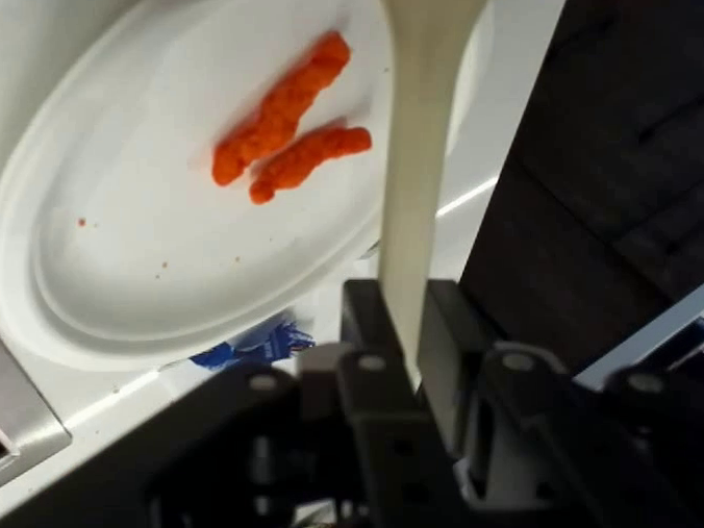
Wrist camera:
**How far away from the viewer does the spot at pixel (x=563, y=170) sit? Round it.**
roughly 161 cm

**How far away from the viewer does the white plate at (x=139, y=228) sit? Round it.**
roughly 20 cm

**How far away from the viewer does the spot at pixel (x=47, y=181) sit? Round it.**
roughly 14 cm

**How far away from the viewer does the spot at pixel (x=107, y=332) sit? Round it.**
roughly 21 cm

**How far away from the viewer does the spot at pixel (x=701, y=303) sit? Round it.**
roughly 148 cm

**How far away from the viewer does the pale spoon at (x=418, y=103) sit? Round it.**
roughly 15 cm

